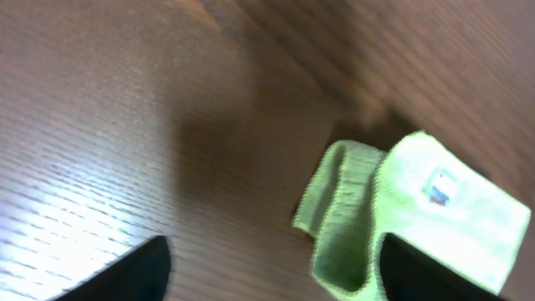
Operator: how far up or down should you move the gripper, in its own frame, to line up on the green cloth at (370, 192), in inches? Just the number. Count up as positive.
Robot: -1.1
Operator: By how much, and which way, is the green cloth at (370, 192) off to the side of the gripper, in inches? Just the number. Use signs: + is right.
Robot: 2.6
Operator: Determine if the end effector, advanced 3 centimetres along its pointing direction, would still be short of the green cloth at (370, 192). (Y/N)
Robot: Y
